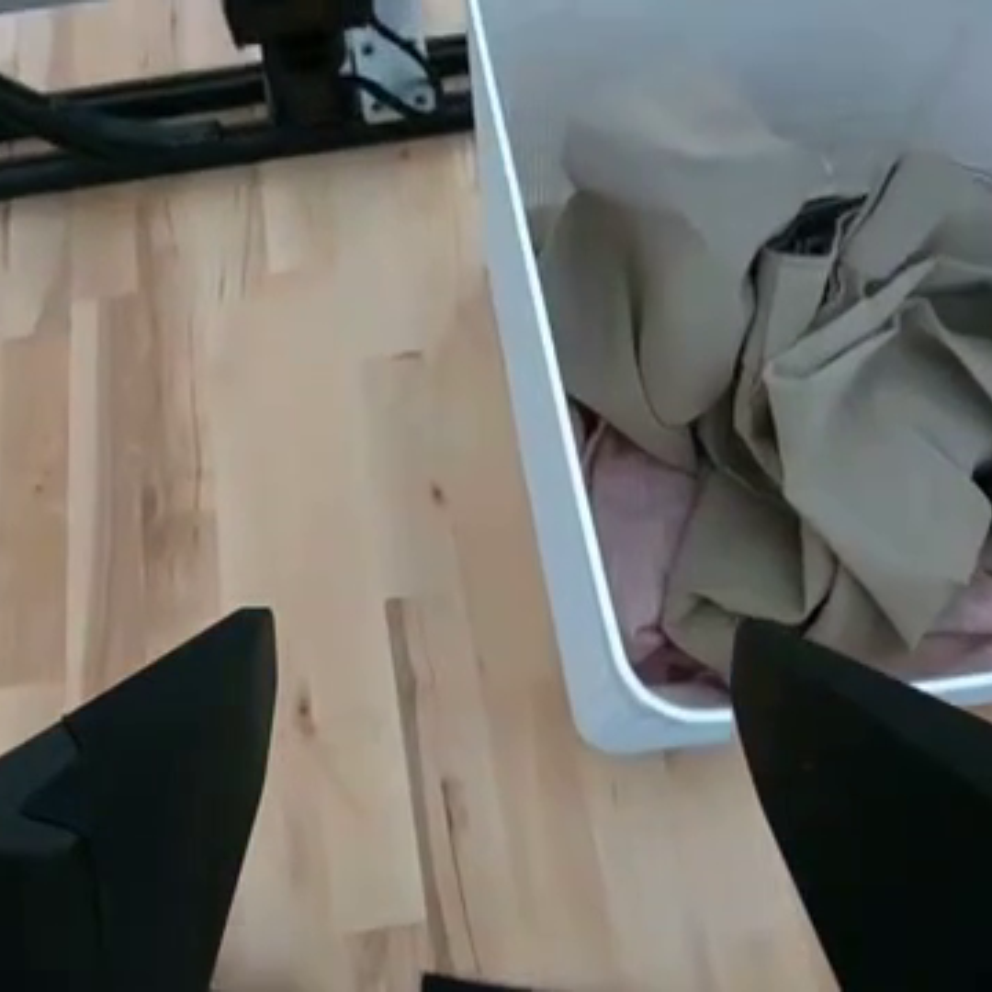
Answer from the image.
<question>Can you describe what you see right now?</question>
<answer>A white bin holding crumpled tan and pink fabric sits on a light wooden surface, with my two black gripper fingers in the foreground and black metal hardware at the upper left.</answer>
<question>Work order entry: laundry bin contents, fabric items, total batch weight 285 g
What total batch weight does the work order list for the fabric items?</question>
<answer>285 g</answer>
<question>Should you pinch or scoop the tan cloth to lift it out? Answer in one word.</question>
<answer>Pinch</answer>
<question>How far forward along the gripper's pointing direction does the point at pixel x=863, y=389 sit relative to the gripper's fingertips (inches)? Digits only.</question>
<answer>9.5</answer>
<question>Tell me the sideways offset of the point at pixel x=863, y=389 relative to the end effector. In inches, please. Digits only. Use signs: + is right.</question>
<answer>+6.3</answer>
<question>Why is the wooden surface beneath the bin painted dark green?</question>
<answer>It isn't dark green; it's a light natural wood colour.</answer>
